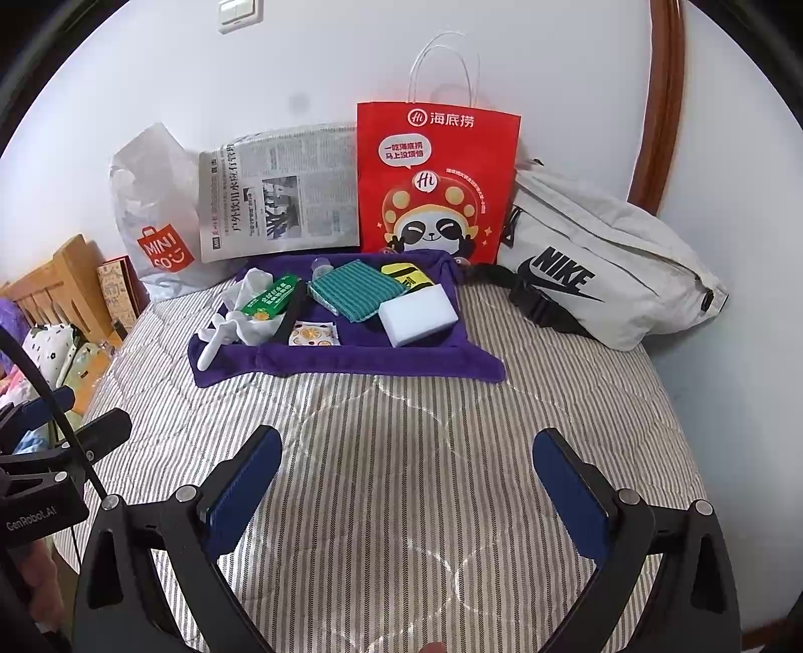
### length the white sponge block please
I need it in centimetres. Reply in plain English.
It's about 8 cm long.

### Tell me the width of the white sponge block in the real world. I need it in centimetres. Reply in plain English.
Something like 5 cm.

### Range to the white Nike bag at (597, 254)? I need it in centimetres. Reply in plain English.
About 36 cm.

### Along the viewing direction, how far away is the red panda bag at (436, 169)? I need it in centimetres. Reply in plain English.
Maybe 40 cm.

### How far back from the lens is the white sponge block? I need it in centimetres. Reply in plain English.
Close to 35 cm.

